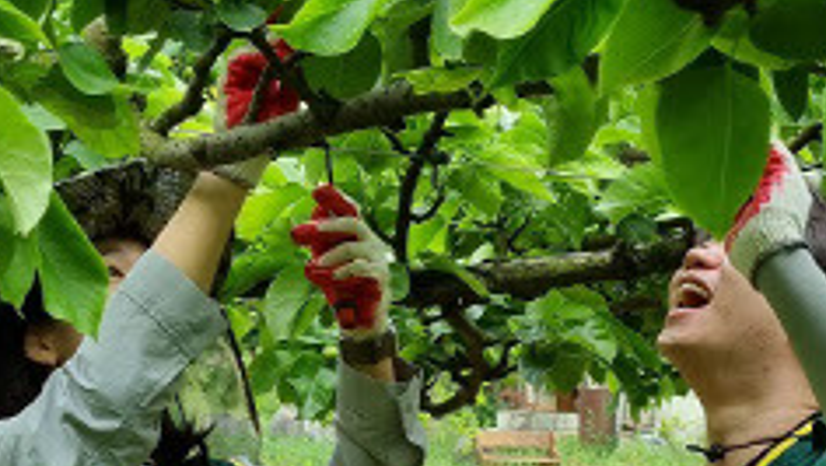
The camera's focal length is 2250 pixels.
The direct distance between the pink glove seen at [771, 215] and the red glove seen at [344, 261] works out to 0.67m.
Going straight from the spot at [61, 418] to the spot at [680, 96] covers 0.97m.
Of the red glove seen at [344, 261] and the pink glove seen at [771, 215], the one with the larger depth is the red glove.
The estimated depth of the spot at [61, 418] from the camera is 2.21m.
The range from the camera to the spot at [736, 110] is 1.43m.
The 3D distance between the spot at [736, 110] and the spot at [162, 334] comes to 0.92m.
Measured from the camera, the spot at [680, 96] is 1.44m away.
